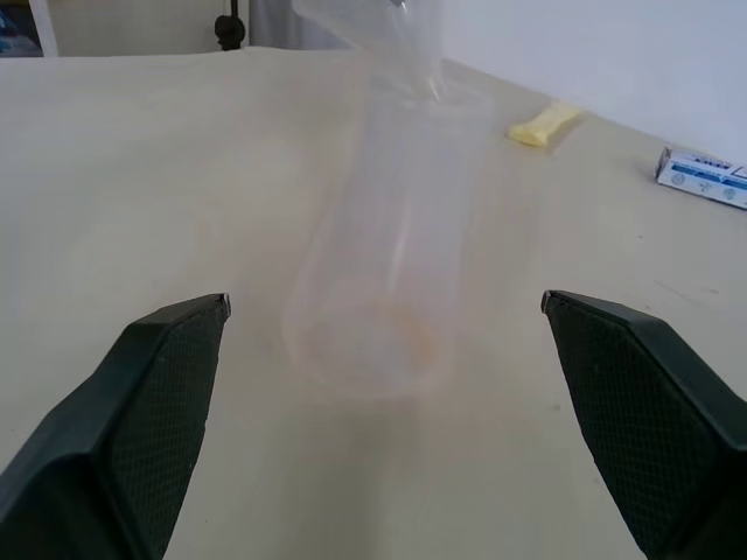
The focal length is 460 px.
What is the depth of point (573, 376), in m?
0.089
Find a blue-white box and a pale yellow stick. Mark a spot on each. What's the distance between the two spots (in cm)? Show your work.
Blue-white box: pixel (696, 174), depth ≈ 52.4 cm
Pale yellow stick: pixel (535, 133), depth ≈ 57.3 cm
Gap in the image plane ≈ 17.9 cm
Depth gap = 57.3 - 52.4 = 4.9 cm
Distance = √(gap in the image plane² + depth gap²) = √(17.9² + 4.9²) = 18.6 cm
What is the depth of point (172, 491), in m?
0.070
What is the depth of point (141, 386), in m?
0.062
